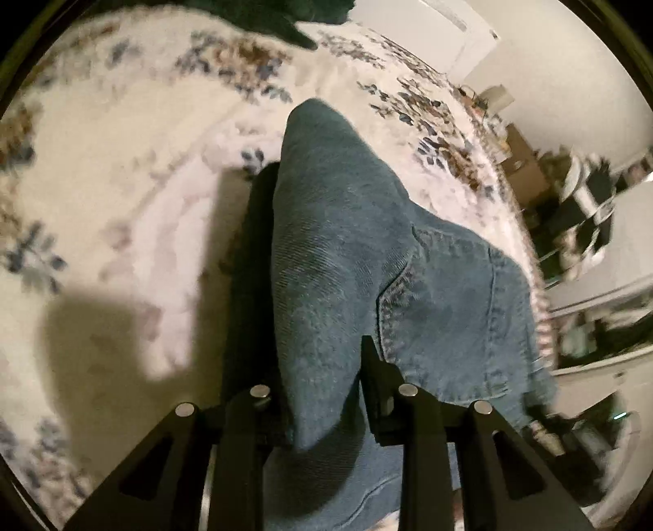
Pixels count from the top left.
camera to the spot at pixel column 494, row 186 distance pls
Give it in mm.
Estimated at 500 millimetres.
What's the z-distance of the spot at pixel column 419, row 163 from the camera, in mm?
That's 343 millimetres.
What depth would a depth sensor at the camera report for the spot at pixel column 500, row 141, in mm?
It's roughly 1012 millimetres from the lens.
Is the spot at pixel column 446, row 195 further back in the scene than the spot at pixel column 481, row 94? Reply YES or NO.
NO
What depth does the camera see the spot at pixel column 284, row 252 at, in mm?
I'd estimate 105 millimetres.
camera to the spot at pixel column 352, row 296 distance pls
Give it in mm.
Maybe 106 millimetres.
